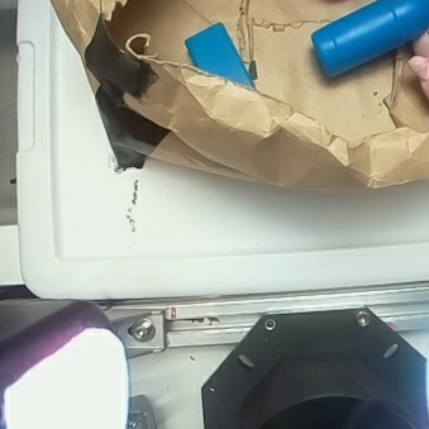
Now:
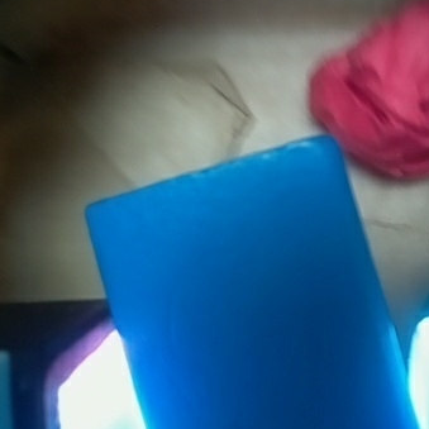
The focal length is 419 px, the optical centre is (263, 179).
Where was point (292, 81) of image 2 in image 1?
out of view
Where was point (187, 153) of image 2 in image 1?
out of view
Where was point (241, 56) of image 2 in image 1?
out of view
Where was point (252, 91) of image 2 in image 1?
out of view
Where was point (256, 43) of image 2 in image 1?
out of view
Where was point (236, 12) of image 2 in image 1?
out of view
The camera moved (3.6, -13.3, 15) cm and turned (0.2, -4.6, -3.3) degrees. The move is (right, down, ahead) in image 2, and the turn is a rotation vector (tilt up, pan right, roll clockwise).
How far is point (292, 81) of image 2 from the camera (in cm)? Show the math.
Match in image 1: out of view, so can't triangulate
Depth by eye ≈ 17.1 cm
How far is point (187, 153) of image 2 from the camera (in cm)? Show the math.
Match in image 1: out of view, so can't triangulate
Depth by eye ≈ 17.4 cm
